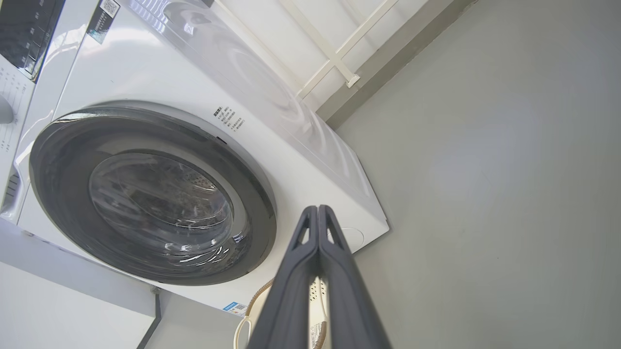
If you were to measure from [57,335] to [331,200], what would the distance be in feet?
6.018

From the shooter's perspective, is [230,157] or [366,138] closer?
[230,157]

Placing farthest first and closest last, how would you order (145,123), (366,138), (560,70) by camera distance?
(366,138), (560,70), (145,123)

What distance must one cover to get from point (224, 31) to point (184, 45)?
0.630 feet

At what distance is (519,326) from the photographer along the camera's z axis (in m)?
0.323

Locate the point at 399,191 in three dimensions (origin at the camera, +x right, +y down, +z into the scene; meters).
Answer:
(0.252, 0.054, 0.666)

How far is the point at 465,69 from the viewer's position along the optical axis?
2.514 feet

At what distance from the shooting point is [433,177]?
23.84 inches

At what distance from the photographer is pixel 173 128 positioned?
0.351m

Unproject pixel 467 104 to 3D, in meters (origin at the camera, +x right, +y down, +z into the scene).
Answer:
(0.450, -0.190, 0.666)

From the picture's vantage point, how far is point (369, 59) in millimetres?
1175

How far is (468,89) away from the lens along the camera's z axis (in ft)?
2.283

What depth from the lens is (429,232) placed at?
521 mm

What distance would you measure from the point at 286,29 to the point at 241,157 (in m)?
0.868

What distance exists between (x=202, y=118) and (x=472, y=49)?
90.2 cm

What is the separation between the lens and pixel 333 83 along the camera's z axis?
3.908ft

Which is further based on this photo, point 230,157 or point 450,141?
point 450,141

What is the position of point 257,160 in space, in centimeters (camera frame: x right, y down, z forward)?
(-9.6, -2.1, 44.4)

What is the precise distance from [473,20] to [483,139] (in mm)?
660

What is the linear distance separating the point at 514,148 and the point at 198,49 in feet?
2.102

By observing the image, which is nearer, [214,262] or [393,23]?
[214,262]

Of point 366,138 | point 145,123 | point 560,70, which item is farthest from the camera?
point 366,138

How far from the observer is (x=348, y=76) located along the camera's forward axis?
1134mm
